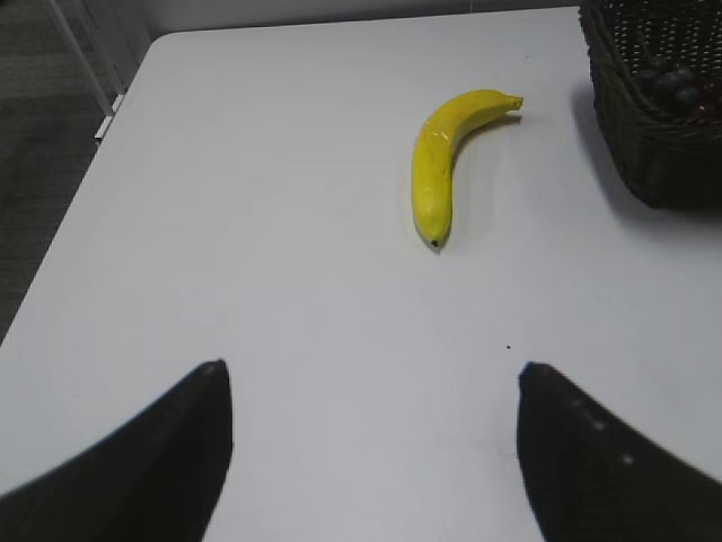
Question: Does the end effector have to travel left to line up with the grape at (676,88)?
Options: Yes | No
Answer: No

Question: What lateral and vertical jog brings the TCP onto the line toward the basket at (660,125)?
Options: right 189mm, up 19mm | left 189mm, up 19mm
Answer: right 189mm, up 19mm

Question: In the wrist cam, what up/down offset separates the end effector's pointing axis from the grape at (676,88)?
Options: down 35mm | up 35mm
Answer: up 35mm

